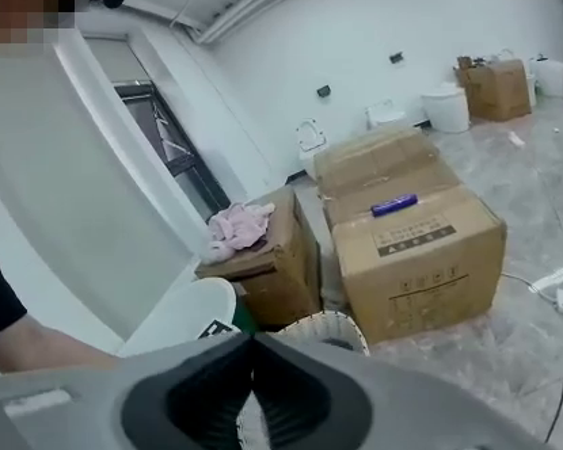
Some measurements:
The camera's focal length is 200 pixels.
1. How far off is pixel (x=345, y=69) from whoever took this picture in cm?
about 254.3 cm
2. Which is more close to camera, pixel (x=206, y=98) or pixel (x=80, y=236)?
pixel (x=80, y=236)
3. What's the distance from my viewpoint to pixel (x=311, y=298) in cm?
about 97.1 cm
